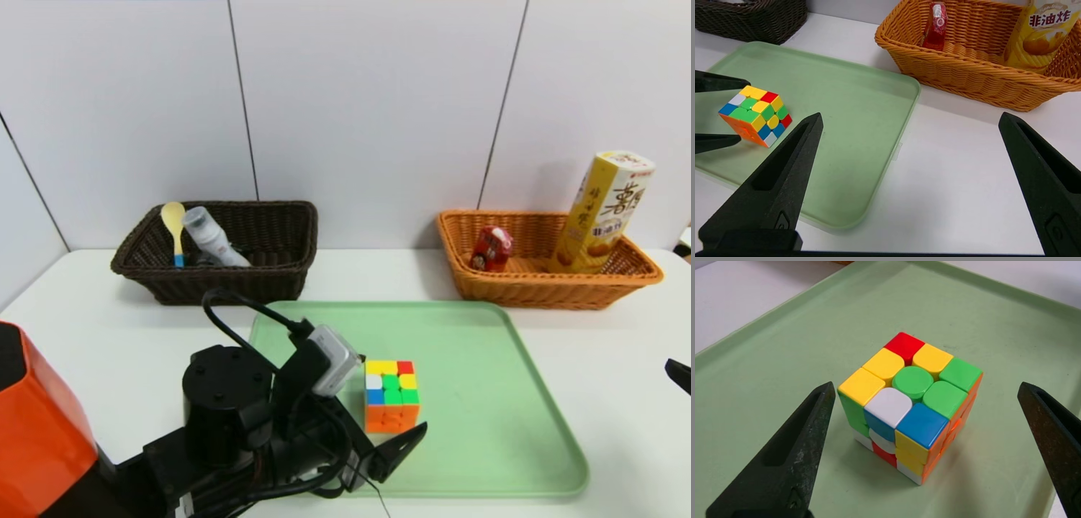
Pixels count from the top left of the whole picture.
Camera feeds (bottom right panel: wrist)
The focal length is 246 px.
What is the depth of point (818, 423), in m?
0.097
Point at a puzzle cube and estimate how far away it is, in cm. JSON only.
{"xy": [910, 407], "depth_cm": 11.5}
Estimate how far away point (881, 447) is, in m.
0.141
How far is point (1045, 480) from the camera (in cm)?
15.1
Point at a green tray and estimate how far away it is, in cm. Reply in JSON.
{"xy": [739, 375], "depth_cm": 19.6}
